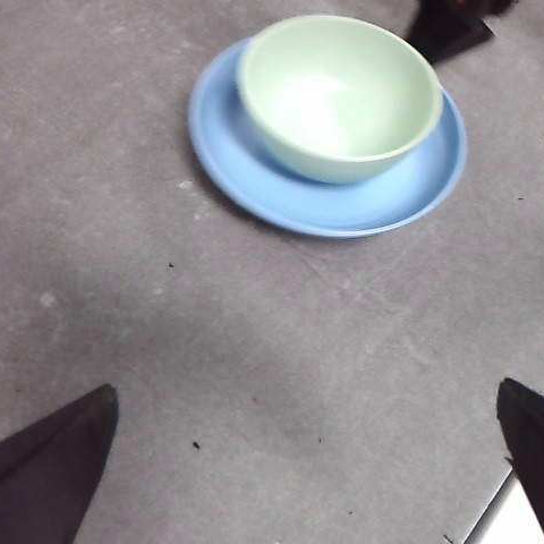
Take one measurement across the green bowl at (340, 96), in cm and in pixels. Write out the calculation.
Physical size ≈ 13.5 cm
Opposite edges: (264, 144), (402, 41)
Size in pixels = √((402 - 264)² + (144 - 41)²) = 172 px
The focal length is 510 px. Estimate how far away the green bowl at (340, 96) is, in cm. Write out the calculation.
Depth = focal length · physical size / size in pixels = 510 · 13.5 / 172 = 40.0 cm
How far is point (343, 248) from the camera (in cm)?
38.5
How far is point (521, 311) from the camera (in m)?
0.382
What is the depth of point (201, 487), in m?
0.301
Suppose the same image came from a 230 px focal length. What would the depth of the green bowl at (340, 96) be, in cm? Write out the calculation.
Depth = focal length · physical size / size in pixels = 230 · 13.5 / 172 = 18.1 cm
